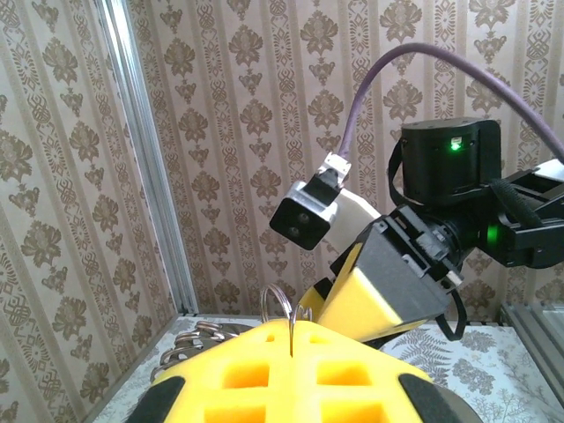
distance camera to the point at <230, 362> - 71 millimeters
the point at <345, 240> vs the point at <313, 122> farther - the point at <313, 122>
Distance (the point at <521, 18>, the point at <374, 149>) - 303 millimeters
lens-to-point at <374, 149> distance - 662 millimeters
range to the point at <193, 28> - 662 millimeters
the point at <99, 257> depth from viewpoint - 633 millimeters
